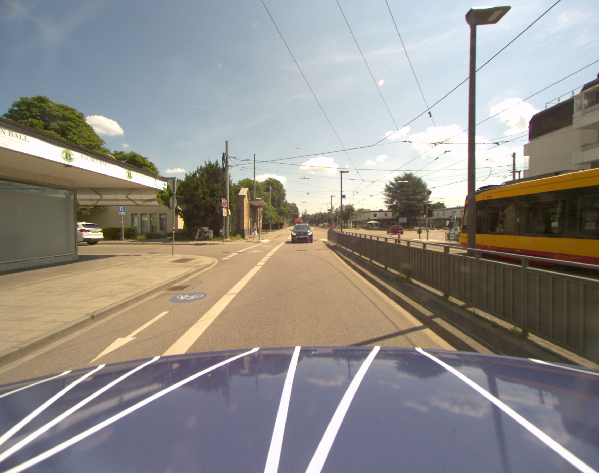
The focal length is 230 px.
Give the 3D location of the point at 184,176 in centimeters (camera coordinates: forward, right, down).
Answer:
(1985, -987, -517)

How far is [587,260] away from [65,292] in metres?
14.2

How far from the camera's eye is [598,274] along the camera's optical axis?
694 cm

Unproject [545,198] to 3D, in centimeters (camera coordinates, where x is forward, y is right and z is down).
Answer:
(823, 863, -133)

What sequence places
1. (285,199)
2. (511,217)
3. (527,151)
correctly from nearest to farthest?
1. (511,217)
2. (527,151)
3. (285,199)

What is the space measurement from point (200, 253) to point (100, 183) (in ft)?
19.4

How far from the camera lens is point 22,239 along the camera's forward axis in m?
7.09

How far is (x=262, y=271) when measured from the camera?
332 inches

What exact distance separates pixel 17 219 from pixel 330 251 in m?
12.2

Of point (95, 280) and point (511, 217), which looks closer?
point (95, 280)

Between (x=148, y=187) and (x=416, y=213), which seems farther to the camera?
(x=416, y=213)

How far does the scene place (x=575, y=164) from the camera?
59.9 feet

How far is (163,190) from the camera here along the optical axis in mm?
10709

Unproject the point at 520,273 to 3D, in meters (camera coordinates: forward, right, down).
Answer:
(8.21, 7.67, 1.26)

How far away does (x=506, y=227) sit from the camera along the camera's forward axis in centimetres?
999

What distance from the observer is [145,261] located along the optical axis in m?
10.1

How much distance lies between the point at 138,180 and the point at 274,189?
52.2m

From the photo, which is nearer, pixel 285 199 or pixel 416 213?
pixel 285 199

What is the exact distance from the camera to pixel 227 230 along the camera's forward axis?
69.0 feet

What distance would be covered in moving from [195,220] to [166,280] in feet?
47.3

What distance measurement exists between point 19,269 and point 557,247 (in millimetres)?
17043

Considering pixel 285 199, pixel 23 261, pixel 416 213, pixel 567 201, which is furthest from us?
pixel 416 213

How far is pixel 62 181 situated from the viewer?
815cm
